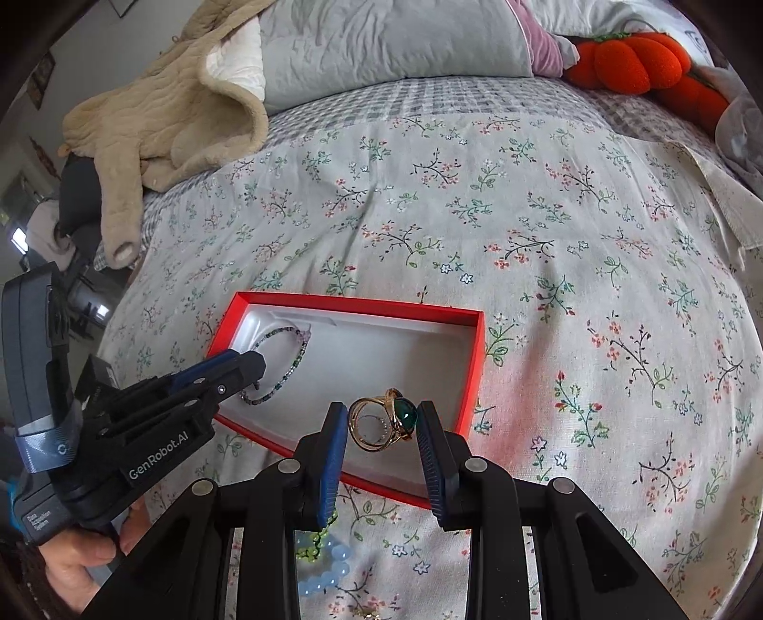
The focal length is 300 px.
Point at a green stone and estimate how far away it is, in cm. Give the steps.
Position in the image: (404, 408)
Opposite edges: (403, 398), (408, 434)
Size in pixels = √((408 − 403)² + (434 − 398)²) = 36 px
Real size ≈ 1.6 cm
Distance = focal length × real size / size in pixels = 300 × 1.6 / 36 = 13.3 cm
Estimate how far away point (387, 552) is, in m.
0.14
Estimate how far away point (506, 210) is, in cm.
24.9
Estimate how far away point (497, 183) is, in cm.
26.5
